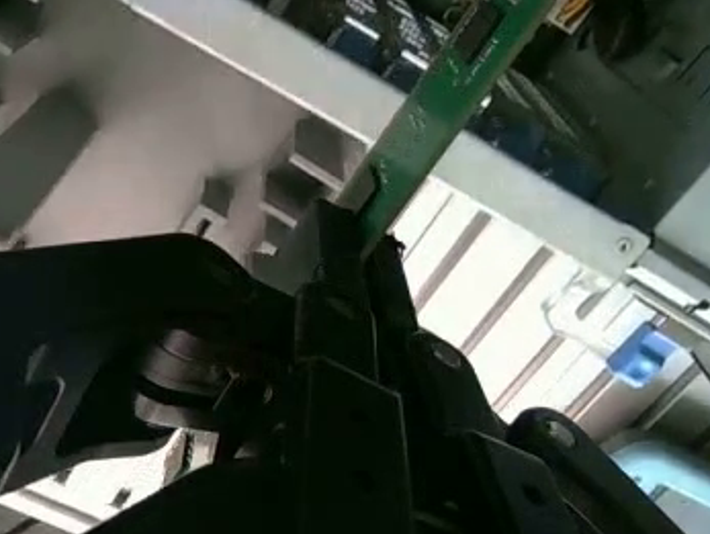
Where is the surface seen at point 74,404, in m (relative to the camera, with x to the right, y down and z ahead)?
(-0.035, 0.017, 0.098)

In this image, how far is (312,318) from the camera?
120 mm

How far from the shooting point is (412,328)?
143 mm

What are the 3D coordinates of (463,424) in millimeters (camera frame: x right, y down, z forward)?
(15, 22, 115)

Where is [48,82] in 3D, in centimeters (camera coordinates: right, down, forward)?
(-14.4, -8.6, 37.2)

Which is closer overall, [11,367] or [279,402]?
[11,367]

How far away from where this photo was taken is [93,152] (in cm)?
38.8

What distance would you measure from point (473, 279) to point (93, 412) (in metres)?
0.346

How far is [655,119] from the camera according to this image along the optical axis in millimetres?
268

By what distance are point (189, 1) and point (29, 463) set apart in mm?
140

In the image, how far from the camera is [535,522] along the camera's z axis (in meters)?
0.091

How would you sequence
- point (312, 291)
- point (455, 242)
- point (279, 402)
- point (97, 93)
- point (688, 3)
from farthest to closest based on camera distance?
point (455, 242) → point (97, 93) → point (688, 3) → point (312, 291) → point (279, 402)

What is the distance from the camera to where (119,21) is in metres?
0.361

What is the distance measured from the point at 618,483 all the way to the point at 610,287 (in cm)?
16.3

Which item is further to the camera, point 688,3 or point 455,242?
point 455,242

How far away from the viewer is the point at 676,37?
28.4 cm

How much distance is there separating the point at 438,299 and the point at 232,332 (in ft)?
1.093

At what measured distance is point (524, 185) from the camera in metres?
0.227

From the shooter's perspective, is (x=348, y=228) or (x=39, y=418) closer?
(x=39, y=418)

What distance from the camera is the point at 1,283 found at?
9.1 centimetres

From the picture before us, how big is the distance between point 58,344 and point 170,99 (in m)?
0.307

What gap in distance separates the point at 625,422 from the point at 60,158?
346 millimetres

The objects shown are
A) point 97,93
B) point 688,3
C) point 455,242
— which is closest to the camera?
point 688,3
